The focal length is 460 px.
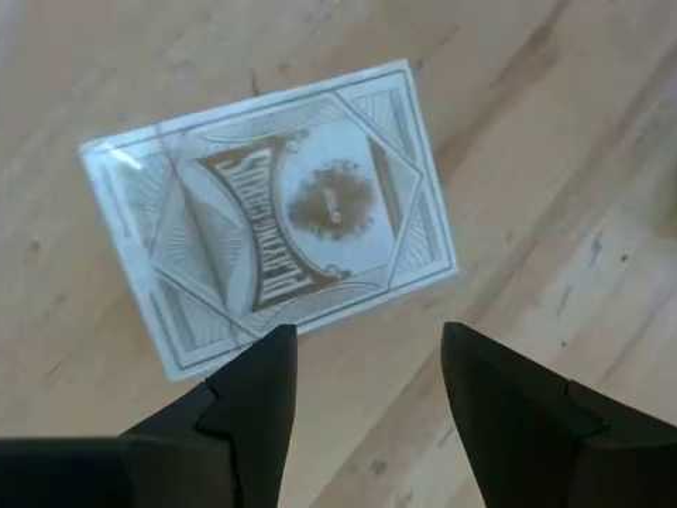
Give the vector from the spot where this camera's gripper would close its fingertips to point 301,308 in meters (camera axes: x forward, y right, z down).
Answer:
(0.036, -0.019, -0.003)

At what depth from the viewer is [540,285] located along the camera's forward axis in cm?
17.4

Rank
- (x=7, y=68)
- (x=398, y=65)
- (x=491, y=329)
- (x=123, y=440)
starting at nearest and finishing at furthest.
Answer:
(x=123, y=440) → (x=7, y=68) → (x=398, y=65) → (x=491, y=329)

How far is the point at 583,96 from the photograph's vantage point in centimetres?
17.0

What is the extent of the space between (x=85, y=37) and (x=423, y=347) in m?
0.141

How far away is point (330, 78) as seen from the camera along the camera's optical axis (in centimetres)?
14.2

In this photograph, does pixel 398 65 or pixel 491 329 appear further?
pixel 491 329

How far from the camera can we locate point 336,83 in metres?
0.142

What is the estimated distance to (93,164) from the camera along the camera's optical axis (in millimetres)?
125

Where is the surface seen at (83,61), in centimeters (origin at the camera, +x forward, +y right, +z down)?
(12.2, -6.9, -5.3)

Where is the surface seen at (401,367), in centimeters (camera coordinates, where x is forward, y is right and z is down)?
(16.0, 2.2, 4.0)

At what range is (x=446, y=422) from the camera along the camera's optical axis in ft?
0.551

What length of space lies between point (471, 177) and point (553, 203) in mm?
36

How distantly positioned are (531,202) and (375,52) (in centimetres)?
7.7

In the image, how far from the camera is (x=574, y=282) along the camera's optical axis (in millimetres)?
178

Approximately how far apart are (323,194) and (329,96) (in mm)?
30

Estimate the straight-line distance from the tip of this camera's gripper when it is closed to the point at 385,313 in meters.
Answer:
0.048

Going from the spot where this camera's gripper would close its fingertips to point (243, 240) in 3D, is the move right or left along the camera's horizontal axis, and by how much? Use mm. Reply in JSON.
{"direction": "left", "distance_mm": 35}

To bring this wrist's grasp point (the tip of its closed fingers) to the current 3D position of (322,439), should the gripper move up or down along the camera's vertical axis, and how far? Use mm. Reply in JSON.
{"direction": "down", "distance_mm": 43}

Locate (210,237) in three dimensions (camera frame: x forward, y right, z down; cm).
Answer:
(13.5, -3.8, -0.5)

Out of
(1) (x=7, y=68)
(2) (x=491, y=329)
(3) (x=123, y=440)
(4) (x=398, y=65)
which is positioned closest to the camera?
(3) (x=123, y=440)

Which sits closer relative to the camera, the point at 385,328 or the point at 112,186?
the point at 112,186

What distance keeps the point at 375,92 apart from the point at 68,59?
0.291 ft

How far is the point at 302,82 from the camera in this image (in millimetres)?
140

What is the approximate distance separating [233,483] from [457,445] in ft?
0.435

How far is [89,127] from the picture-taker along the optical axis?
124mm

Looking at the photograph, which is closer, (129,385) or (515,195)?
(129,385)
